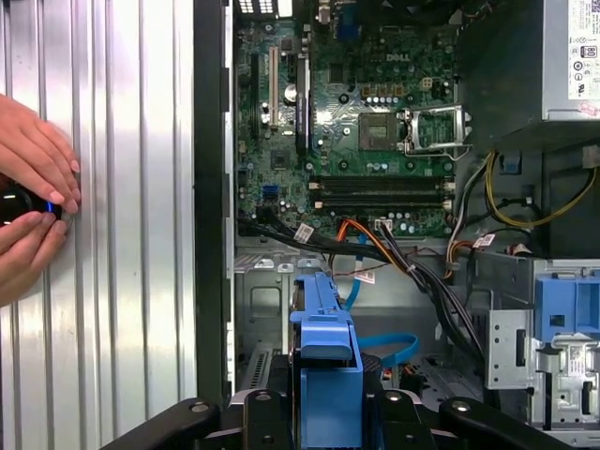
How far off is the spot at (325, 386) from the spot at (325, 400)? In mm, please.
About 5 mm apart.
Estimate, in the real 3D scene, the distance from the spot at (34, 382) to the spot at (272, 222). In mm, please.
Roughly 358 mm in a straight line.
How far is the spot at (325, 400) from me, looking through this camera? In mm, please.
The depth is 126 mm.
